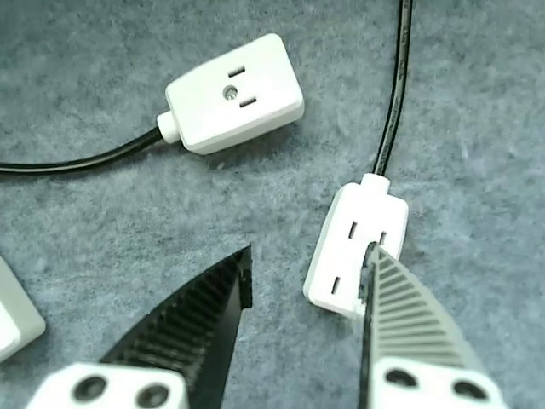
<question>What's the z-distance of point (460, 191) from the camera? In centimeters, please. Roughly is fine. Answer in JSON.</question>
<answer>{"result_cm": 16}</answer>
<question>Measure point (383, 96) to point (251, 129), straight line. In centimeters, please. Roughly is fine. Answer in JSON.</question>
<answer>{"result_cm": 6}</answer>
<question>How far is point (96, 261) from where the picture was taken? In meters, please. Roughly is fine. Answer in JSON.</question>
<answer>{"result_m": 0.16}</answer>
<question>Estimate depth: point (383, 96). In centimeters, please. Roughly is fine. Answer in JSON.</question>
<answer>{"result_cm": 17}</answer>
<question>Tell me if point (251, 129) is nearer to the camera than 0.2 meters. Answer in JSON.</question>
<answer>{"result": true}</answer>
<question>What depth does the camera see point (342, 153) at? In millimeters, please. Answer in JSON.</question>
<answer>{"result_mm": 164}</answer>
